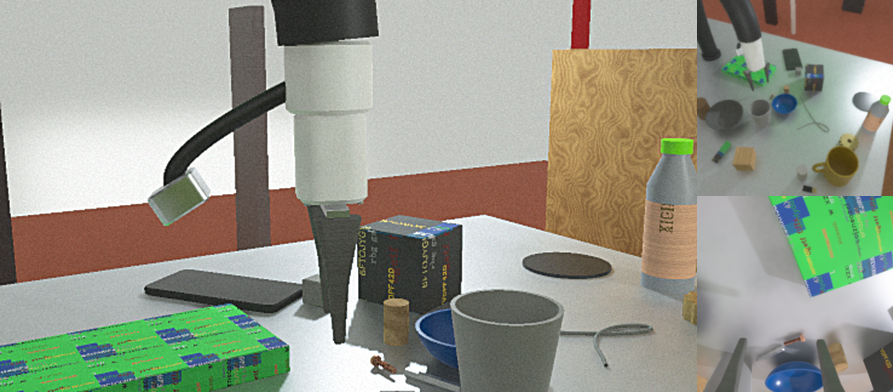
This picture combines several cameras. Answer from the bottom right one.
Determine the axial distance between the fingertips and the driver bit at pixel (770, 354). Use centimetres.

3.8 centimetres

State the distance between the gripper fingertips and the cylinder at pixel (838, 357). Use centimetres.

9.1 centimetres

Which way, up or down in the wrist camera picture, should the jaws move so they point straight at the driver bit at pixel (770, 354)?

down

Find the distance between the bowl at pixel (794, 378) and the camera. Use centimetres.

23.6 centimetres

